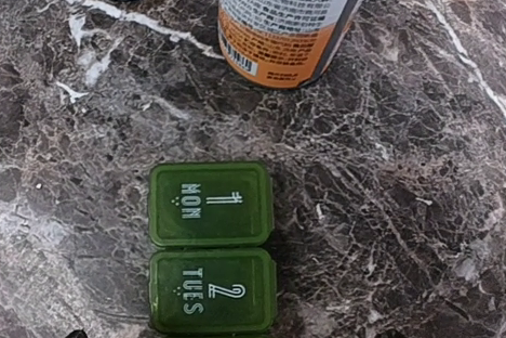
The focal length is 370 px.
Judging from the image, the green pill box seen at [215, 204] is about 0.041 m long.
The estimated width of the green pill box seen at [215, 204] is 0.027 m.
